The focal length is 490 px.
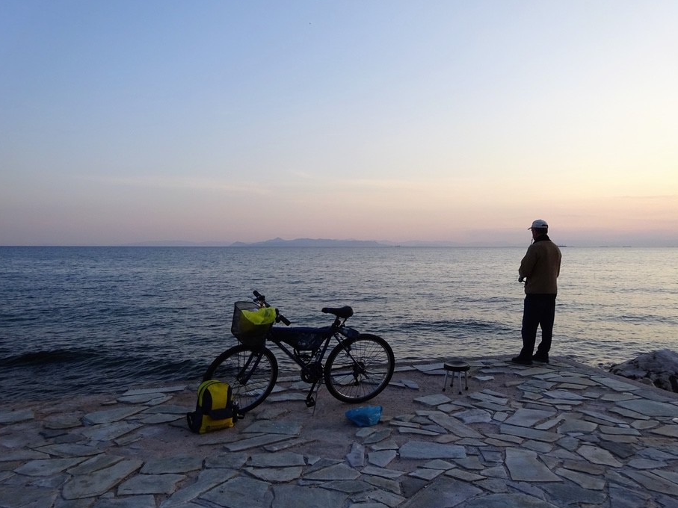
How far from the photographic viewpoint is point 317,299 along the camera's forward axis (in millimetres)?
31180

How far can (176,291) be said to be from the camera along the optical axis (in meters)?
34.6

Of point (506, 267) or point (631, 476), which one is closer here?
point (631, 476)

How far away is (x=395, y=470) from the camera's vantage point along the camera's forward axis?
4.44m

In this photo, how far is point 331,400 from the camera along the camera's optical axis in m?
6.50

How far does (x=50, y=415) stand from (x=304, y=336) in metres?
3.19

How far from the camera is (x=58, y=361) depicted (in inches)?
563

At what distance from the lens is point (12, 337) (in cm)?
1778

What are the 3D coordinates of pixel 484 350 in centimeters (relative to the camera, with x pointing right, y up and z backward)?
(472, -314, -1597)

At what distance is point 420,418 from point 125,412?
11.6 feet

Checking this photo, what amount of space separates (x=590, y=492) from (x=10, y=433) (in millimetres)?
5776

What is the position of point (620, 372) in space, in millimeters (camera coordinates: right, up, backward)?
(5174, -2180, -9041)

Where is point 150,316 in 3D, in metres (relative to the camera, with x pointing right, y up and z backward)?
(-8.62, -2.87, -22.68)

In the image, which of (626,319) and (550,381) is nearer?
(550,381)

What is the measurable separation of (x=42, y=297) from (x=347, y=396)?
3069 cm

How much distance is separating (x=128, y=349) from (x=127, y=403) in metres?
10.2

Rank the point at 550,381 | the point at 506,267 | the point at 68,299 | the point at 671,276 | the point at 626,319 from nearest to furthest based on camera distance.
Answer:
the point at 550,381 → the point at 626,319 → the point at 68,299 → the point at 671,276 → the point at 506,267

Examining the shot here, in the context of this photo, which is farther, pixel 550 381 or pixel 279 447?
pixel 550 381

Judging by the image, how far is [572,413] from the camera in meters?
5.98

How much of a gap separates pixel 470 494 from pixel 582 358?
13763 mm

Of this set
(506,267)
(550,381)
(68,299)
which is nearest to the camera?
(550,381)

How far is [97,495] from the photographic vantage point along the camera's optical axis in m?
3.94

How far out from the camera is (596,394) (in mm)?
6736
